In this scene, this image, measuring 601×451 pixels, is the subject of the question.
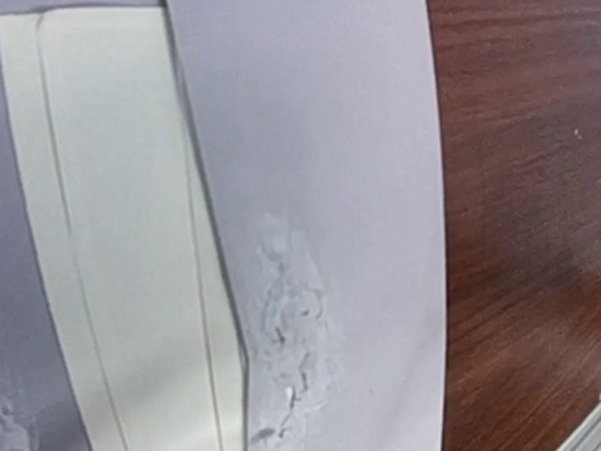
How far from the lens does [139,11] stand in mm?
110

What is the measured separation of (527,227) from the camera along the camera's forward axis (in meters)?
0.217

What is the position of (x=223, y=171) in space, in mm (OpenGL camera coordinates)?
(-19, 13, -126)

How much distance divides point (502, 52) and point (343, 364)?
0.139 meters

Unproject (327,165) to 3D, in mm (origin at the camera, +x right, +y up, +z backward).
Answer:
(8, 17, -145)

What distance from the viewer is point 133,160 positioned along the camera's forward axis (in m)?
0.113

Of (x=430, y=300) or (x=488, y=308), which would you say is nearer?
(x=430, y=300)

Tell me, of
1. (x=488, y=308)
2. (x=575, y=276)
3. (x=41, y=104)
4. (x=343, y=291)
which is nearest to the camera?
(x=41, y=104)

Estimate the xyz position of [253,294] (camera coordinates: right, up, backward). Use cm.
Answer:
(-1.2, -1.8, -13.4)

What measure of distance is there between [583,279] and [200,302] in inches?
8.89

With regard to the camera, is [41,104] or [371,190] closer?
[41,104]

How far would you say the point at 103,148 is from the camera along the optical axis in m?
0.109

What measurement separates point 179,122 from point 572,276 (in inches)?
8.78

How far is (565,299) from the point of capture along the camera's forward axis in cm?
25.0

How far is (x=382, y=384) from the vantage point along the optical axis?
0.167 m

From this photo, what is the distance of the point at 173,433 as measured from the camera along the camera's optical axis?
12.3 centimetres

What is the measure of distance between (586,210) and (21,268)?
0.865ft

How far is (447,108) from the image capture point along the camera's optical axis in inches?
6.98

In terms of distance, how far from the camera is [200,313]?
0.126 meters

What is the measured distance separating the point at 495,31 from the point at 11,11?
0.575ft

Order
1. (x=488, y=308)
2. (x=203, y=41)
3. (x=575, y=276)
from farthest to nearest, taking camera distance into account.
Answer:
(x=575, y=276)
(x=488, y=308)
(x=203, y=41)

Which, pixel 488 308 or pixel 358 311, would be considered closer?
pixel 358 311

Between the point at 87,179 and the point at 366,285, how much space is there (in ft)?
0.289
